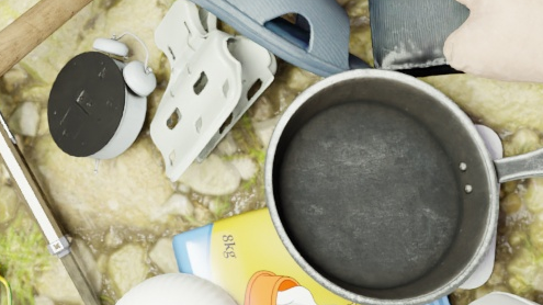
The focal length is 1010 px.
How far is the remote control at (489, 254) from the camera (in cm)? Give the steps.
Edge pixels: (490, 127), (475, 289)
Actual size parallel to the image plane ~ 13.5 cm
Size in the image = sqrt((490 - 475)**2 + (289 - 127)**2) = 163 px
Depth = focal length * actual size / size in the image = 1010 * 13.5 / 163 = 83.7 cm
